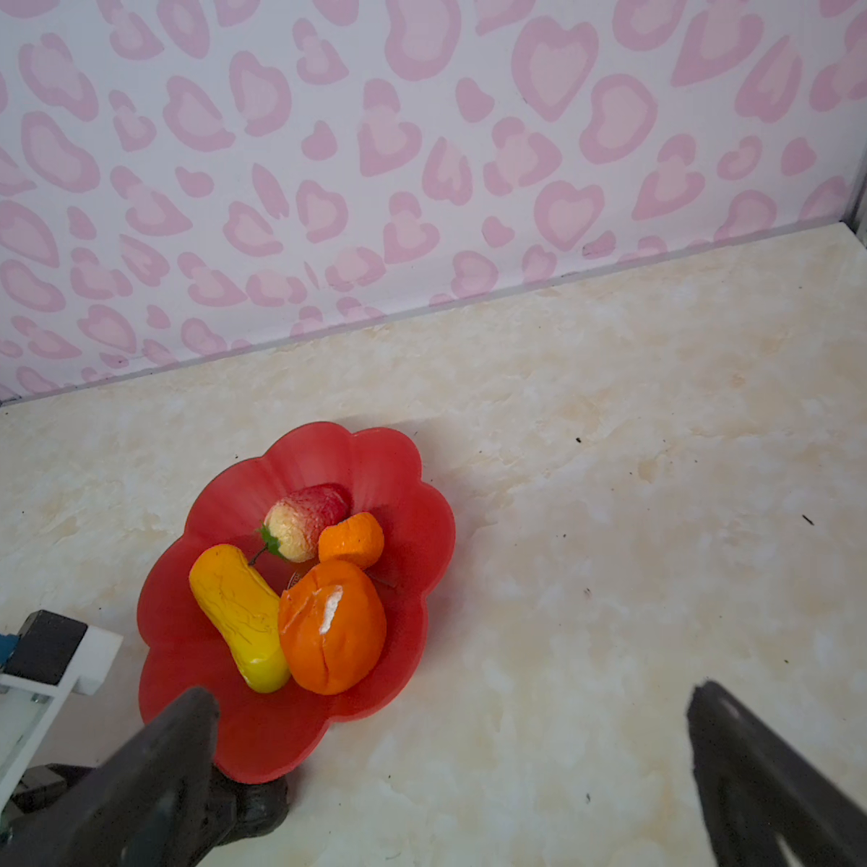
Operator: Select the object closer to the gripper's fingertips: the strawberry near (314, 507) or the small orange near (352, 540).
Robot: small orange
Operator: Do the gripper's fingertips sit within 5 in of the fruit bowl near (271, 732), measured in a straight line? True or false?
Robot: false
